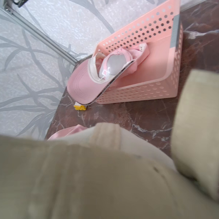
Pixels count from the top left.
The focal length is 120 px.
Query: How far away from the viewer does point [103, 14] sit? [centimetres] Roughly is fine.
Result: 49 centimetres.
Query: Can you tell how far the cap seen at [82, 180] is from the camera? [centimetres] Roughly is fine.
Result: 6 centimetres.
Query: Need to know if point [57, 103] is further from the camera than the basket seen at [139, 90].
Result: Yes.
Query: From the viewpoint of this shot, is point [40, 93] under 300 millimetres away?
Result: No.
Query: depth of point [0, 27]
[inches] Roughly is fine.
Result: 25 inches.
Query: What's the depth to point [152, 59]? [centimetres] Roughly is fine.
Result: 35 centimetres.
